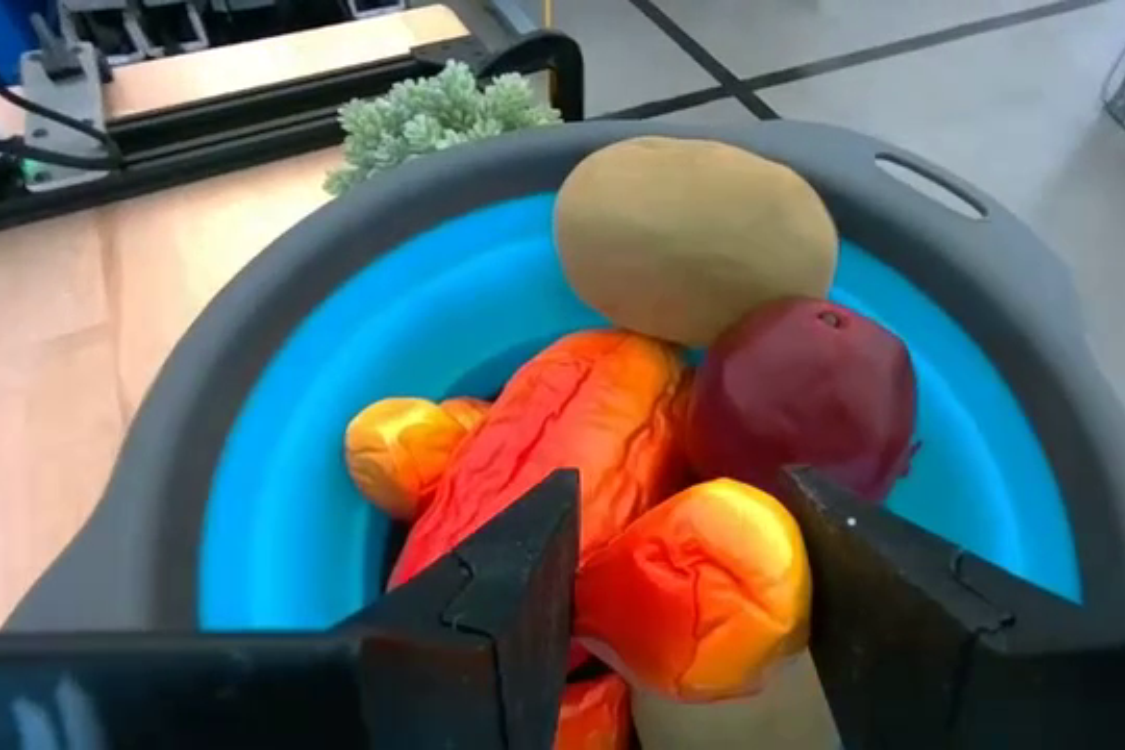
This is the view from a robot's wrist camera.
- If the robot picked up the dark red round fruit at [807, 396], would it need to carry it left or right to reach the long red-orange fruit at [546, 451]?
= left
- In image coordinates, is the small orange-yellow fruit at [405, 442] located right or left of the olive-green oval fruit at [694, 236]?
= left
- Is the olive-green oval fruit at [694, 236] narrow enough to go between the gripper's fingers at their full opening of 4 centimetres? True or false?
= False.
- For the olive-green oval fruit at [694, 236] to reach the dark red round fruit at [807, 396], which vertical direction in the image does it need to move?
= down
